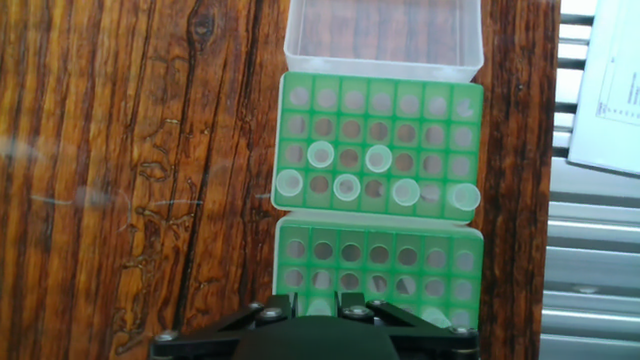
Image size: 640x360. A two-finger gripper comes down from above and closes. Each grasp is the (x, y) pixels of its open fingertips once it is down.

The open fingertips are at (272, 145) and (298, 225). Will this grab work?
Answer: Yes

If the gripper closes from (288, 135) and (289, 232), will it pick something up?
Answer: Yes

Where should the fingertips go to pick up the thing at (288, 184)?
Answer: [[270, 149], [311, 217]]

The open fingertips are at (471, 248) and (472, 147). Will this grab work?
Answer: Yes

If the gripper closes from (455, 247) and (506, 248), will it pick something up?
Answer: No

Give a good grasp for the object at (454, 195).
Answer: [[460, 166], [461, 229]]

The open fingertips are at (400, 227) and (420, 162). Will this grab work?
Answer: Yes

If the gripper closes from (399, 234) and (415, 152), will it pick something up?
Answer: Yes

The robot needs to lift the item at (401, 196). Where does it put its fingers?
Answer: [[376, 227], [430, 156]]

